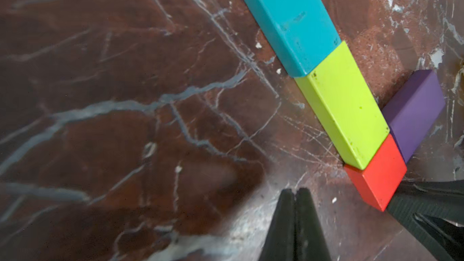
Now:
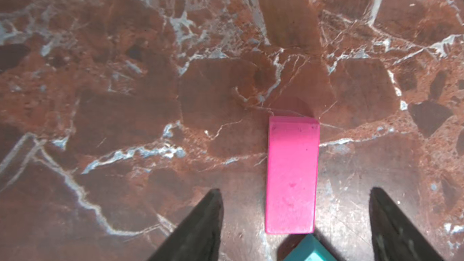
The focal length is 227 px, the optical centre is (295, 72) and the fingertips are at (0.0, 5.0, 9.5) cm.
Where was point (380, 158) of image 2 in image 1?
out of view
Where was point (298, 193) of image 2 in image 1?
out of view
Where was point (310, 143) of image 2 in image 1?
out of view
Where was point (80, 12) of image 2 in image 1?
out of view
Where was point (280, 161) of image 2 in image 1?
out of view
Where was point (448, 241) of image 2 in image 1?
[390, 17]
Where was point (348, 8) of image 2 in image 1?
out of view
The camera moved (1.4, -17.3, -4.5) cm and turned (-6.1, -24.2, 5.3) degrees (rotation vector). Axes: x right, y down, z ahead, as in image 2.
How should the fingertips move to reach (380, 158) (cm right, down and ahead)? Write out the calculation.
Match in image 1: out of view, so can't triangulate
Depth by eye ≈ 15.1 cm
Right of the camera ≈ 5.7 cm
Down from the camera ≈ 5.4 cm
From the fingertips = (right, down, depth) − fingertips = (5.7, 5.4, 15.1) − (0.0, 5.0, 9.5) = (5.7, 0.4, 5.6) cm
Between the fingers? no
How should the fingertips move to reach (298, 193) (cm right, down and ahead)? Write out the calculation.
Match in image 1: out of view, so can't triangulate
Depth by eye ≈ 13.0 cm
Right of the camera ≈ 0.2 cm
Down from the camera ≈ 6.5 cm
From the fingertips = (right, down, depth) − fingertips = (0.2, 6.5, 13.0) − (0.0, 5.0, 9.5) = (0.2, 1.5, 3.5) cm
Between the fingers? no
